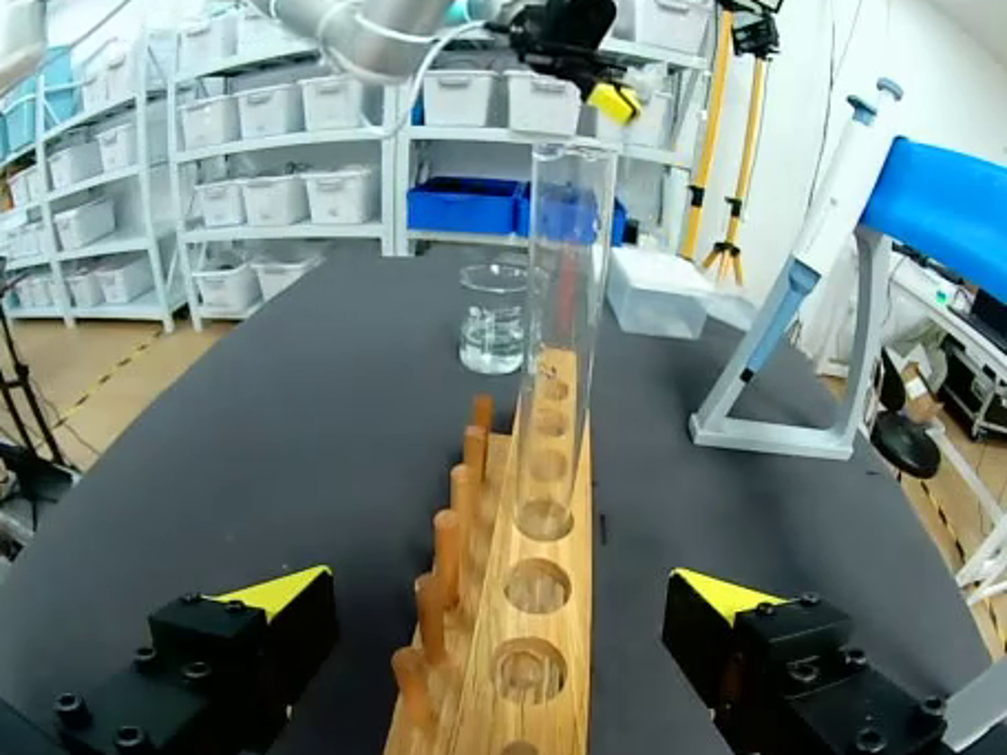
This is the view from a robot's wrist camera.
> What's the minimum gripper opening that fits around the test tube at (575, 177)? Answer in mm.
approx. 18 mm
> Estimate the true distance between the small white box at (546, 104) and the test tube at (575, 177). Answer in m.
approx. 1.658 m
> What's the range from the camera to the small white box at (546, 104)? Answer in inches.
approx. 54.6 in
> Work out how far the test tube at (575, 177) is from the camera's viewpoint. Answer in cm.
approx. 9.5 cm
